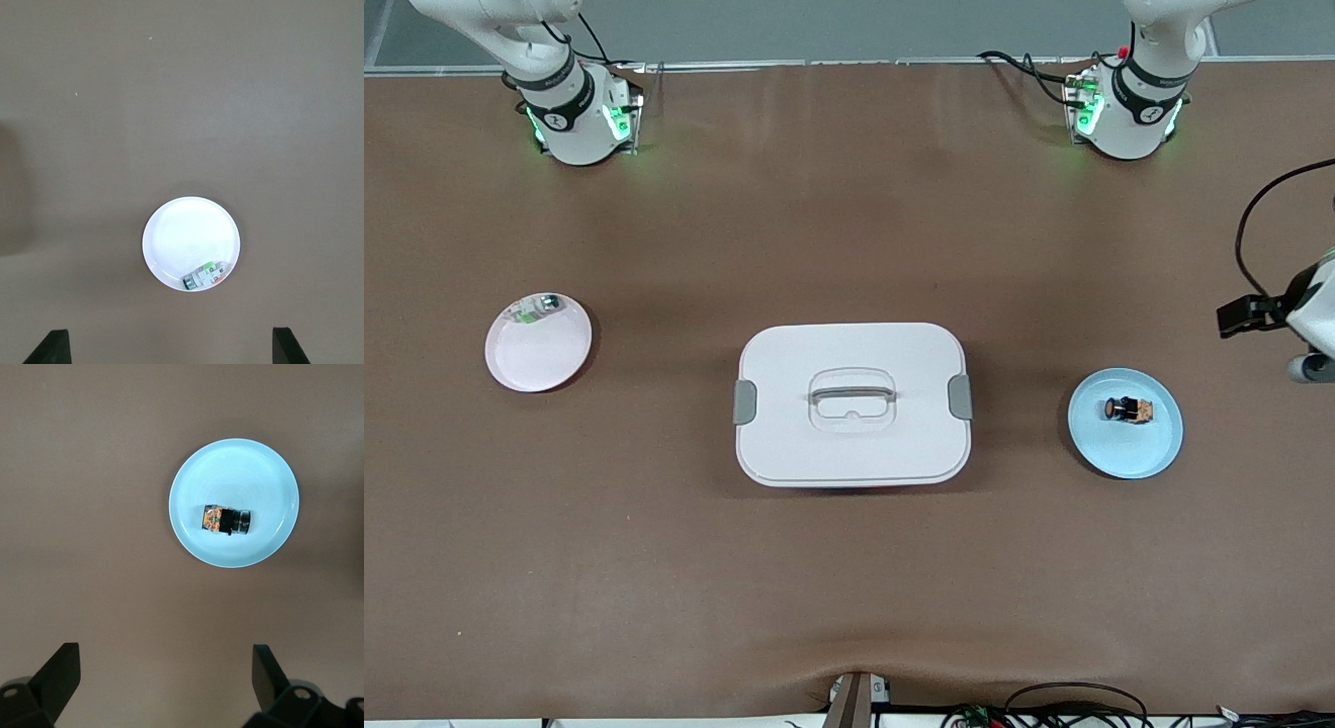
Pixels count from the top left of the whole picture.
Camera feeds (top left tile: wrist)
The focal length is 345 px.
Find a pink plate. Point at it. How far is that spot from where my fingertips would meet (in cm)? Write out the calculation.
Where the fingertips would meet: pixel (171, 335), depth ≈ 16.4 cm
Pink plate: pixel (192, 235), depth ≈ 66.1 cm
Forward = object depth - fingertip depth = 66.1 - 16.4 = 49.7 cm
Right of the fingertips ≈ 0.8 cm
Down from the fingertips ≈ -1.1 cm
Straight-line distance = √(forward² + right² + down²) = √(49.7² + 0.8² + (-1.1)²) = 49.7 cm
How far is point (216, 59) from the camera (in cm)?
61.6
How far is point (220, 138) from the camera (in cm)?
63.7
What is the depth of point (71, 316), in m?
0.69
